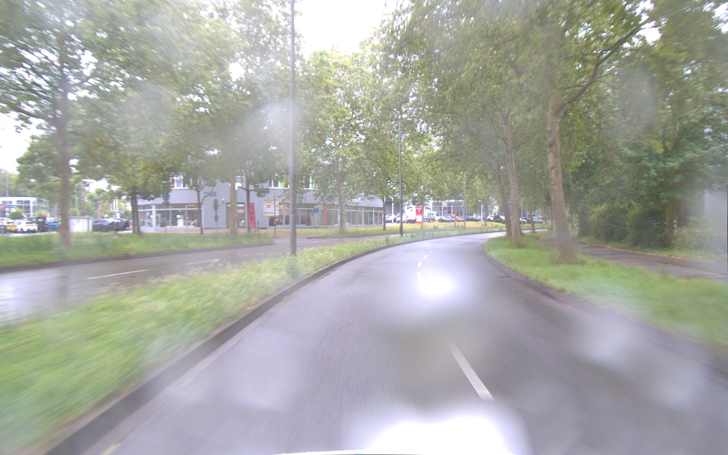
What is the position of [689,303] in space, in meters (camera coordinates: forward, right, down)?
(10.22, 5.34, 1.27)

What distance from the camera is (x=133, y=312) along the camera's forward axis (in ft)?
26.9

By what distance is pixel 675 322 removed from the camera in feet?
29.5

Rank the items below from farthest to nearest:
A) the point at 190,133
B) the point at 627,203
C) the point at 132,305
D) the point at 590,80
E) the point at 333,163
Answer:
the point at 333,163 → the point at 627,203 → the point at 190,133 → the point at 590,80 → the point at 132,305

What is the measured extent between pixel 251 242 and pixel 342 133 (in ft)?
81.5

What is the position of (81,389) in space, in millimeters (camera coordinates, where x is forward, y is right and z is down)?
(4696, -2210, 1210)

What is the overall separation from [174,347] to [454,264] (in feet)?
64.3

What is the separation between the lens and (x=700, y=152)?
28.7 meters

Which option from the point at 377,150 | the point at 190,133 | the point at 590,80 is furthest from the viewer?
the point at 377,150

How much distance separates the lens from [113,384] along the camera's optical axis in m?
4.85

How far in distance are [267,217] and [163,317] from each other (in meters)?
54.5

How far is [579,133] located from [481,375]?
65.6 ft

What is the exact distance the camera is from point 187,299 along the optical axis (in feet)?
29.1

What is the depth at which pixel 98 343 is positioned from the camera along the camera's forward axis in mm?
6458

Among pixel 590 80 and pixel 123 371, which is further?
pixel 590 80

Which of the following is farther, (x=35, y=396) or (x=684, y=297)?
(x=684, y=297)

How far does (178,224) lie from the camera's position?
7639 cm

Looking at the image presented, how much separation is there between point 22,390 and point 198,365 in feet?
7.35

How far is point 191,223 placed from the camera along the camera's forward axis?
76633 millimetres

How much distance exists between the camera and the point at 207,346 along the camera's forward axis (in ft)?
23.3

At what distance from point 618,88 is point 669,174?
9.82 metres

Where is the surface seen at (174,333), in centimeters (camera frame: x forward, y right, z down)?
(691, -221, 118)

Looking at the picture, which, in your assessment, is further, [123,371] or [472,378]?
[472,378]
